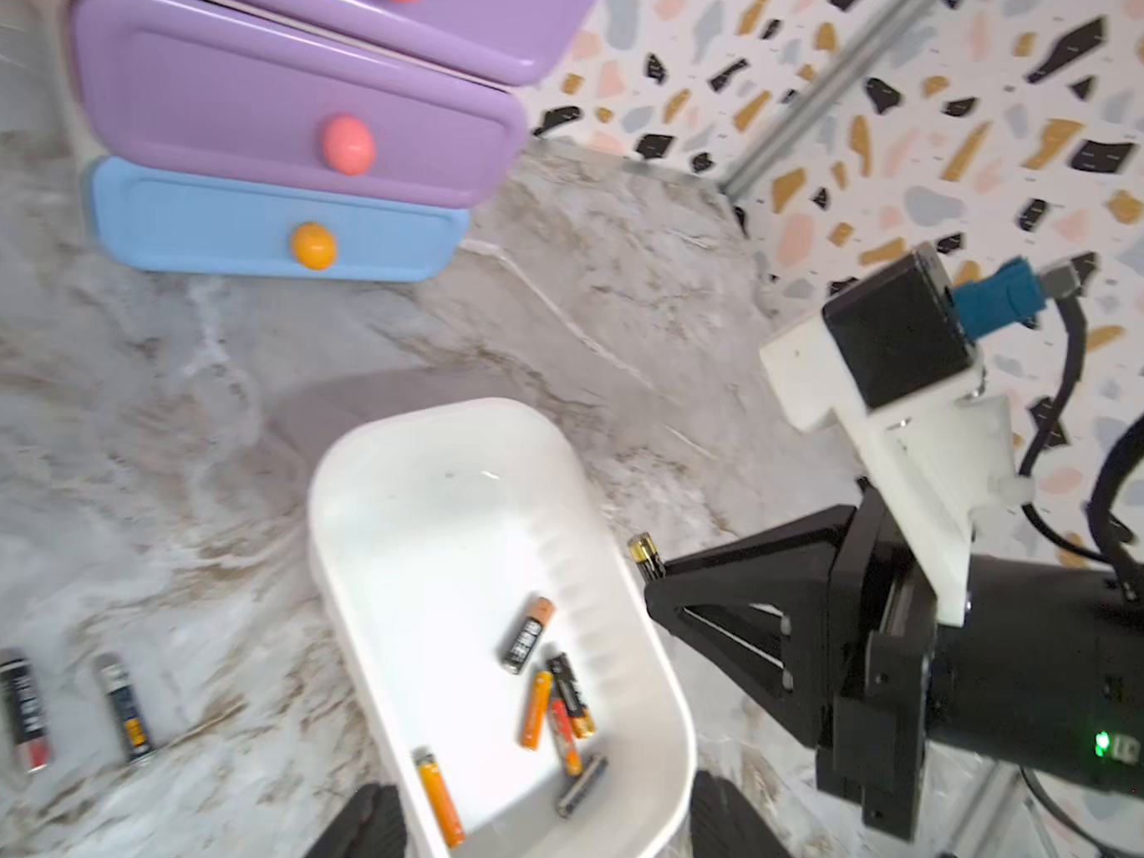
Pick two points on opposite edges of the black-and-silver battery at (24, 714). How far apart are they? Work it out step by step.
Actual span ≈ 4.5 cm
Edge pixels: (10, 653), (37, 770)
Apparent span = √((37 − 10)² + (770 − 653)²) = 120 px
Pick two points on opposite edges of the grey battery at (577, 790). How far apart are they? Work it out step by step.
Actual span ≈ 4.2 cm
Edge pixels: (559, 815), (604, 756)
Apparent span = √((604 − 559)² + (815 − 756)²) = 74 px
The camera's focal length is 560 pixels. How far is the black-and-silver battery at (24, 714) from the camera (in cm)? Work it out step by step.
Depth = focal length × actual span ÷ apparent span = 560 × 4.5 ÷ 120 = 21.0 cm
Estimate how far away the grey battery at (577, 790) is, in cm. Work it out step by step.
Depth = focal length × actual span ÷ apparent span = 560 × 4.2 ÷ 74 = 31.8 cm
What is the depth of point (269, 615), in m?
0.288
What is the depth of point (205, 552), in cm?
28.1
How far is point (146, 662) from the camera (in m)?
0.254
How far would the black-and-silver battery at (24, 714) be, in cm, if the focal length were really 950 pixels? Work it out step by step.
Depth = focal length × actual span ÷ apparent span = 950 × 4.5 ÷ 120 = 35.6 cm
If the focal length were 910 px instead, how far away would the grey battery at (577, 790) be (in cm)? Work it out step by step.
Depth = focal length × actual span ÷ apparent span = 910 × 4.2 ÷ 74 = 51.6 cm
